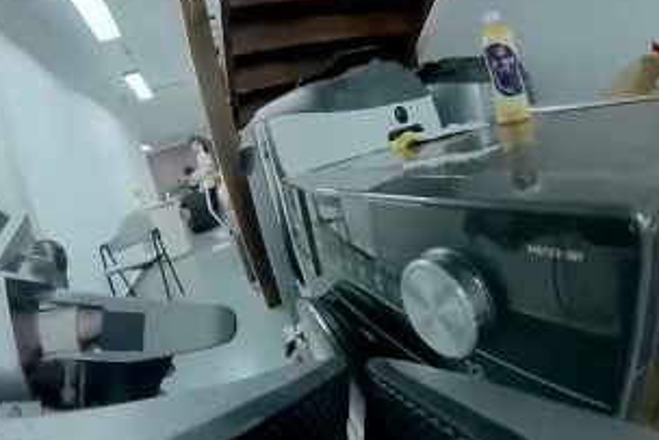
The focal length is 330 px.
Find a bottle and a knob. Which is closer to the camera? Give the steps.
Bottle: pixel (501, 68), depth ≈ 54.7 cm
Knob: pixel (449, 300), depth ≈ 16.7 cm
Compare the depths: 16.7 < 54.7
Answer: knob
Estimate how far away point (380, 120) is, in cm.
83.6
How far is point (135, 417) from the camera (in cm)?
6.0
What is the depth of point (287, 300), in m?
1.234
